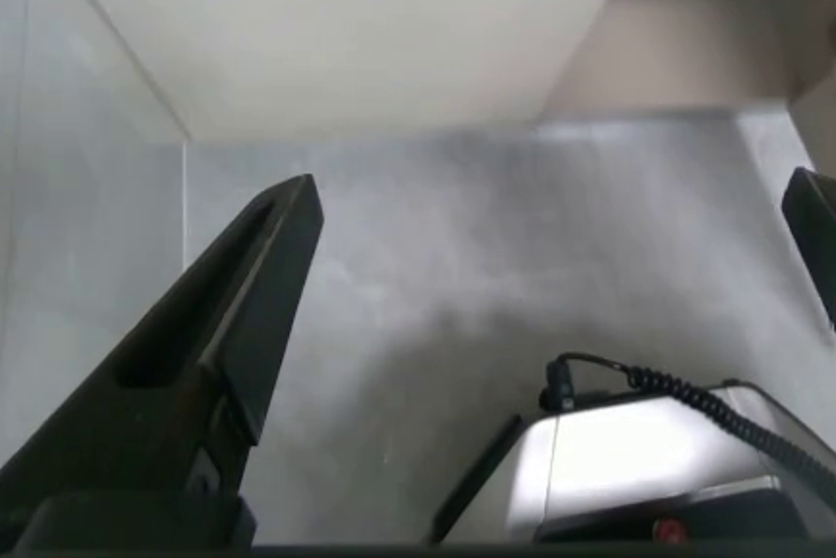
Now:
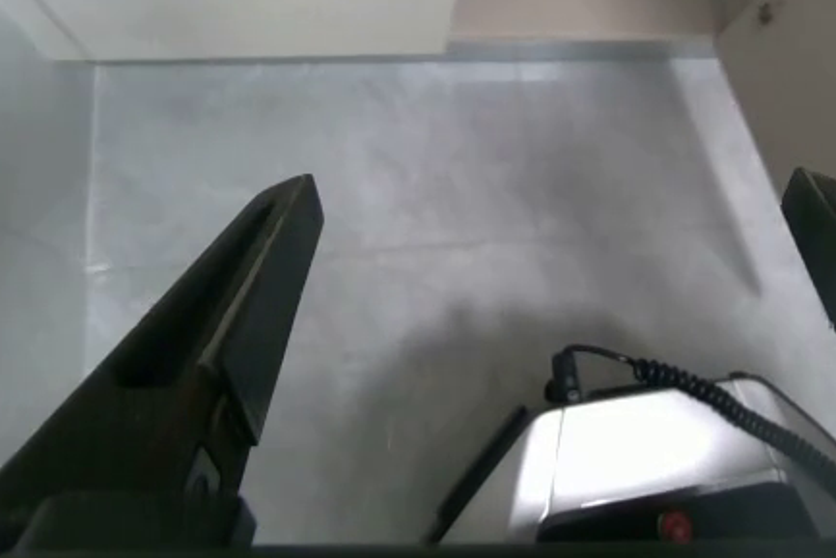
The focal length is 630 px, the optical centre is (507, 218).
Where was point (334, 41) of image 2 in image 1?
[430, 117]
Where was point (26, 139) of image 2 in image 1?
[138, 227]
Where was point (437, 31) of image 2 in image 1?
[531, 103]
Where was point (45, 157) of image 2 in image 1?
[151, 240]
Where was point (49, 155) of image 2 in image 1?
[153, 237]
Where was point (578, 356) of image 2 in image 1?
on the gripper
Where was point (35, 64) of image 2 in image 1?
[144, 149]
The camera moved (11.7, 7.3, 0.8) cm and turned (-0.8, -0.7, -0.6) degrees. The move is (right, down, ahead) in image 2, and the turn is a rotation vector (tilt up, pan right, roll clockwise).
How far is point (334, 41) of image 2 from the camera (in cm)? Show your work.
Match in image 1: (430, 117)
Lens distortion: small
With the camera's turn undone = (430, 117) rotated by (0.8, 0.7, 0.6) degrees = (439, 107)
Parallax in x = 439 - 334 = 105 px
Pixels from centre = 439 - 507 = -68 px
Depth = (focal length * move right - pixels from centre * move ahead) / parallax = (630 * 11.7 - (-68) * 0.8) / 105 = (7371 - (-54.4)) / 105 = 7425.4 / 105 = 70.7 cm
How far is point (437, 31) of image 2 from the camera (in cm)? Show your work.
Match in image 1: (531, 103)
Lens distortion: small
With the camera's turn undone = (531, 103) rotated by (0.8, 0.7, 0.6) degrees = (540, 94)
Parallax in x = 540 - 437 = 103 px
Pixels from centre = 540 - 507 = 33 px
Depth = (focal length * move right - pixels from centre * move ahead) / parallax = (630 * 11.7 - 33 * 0.8) / 103 = (7371 - 26.4) / 103 = 7344.6 / 103 = 71.3 cm
